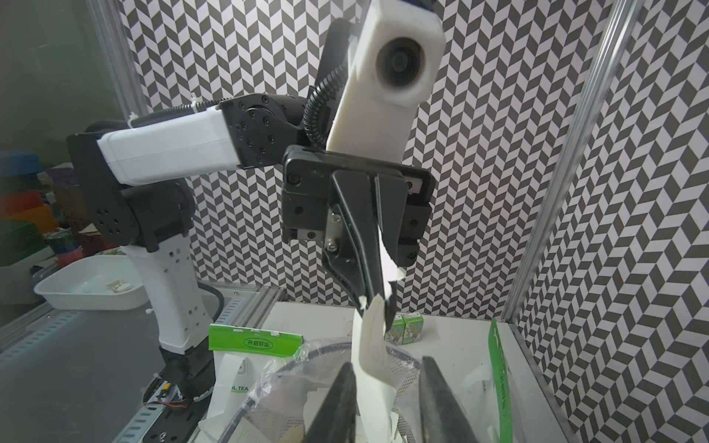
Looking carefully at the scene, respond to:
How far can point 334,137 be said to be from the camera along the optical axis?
0.154 metres

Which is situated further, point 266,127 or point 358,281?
point 266,127

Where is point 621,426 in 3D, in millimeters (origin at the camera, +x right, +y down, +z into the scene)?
(424, 308, 412)

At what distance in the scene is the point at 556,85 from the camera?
519 mm

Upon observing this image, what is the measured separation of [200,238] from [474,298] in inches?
33.21

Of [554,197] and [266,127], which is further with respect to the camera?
[554,197]

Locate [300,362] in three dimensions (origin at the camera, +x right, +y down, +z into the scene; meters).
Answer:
(-0.080, 0.148, 0.294)

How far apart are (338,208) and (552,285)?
26.62 inches

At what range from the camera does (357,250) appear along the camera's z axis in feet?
0.414

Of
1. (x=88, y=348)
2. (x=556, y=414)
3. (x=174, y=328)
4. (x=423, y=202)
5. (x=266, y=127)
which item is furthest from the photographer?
(x=88, y=348)

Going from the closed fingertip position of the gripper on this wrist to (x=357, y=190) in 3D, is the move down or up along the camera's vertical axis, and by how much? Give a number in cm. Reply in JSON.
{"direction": "up", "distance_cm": 7.2}

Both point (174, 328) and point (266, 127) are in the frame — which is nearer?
point (266, 127)

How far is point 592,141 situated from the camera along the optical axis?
525mm

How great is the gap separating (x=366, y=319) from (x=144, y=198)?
1.159ft

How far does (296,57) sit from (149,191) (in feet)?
1.293

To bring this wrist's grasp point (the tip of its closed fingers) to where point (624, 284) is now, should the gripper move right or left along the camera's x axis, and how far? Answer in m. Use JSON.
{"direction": "right", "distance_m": 0.438}

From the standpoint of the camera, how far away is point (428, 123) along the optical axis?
56.8 cm

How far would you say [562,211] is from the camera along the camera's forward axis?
0.593m

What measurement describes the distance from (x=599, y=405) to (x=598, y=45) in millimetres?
643

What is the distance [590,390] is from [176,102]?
1067 mm

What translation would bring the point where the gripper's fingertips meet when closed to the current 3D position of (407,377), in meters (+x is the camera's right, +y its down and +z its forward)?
(0.041, 0.109, 0.194)

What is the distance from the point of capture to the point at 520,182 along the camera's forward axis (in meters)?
0.609

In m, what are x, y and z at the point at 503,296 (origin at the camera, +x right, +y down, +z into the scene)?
(0.410, 0.191, 0.753)

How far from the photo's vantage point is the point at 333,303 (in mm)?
785

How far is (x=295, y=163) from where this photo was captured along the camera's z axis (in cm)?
14.1

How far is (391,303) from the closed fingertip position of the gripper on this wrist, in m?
0.026

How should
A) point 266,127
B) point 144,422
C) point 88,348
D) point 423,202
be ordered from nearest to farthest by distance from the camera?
1. point 423,202
2. point 266,127
3. point 144,422
4. point 88,348
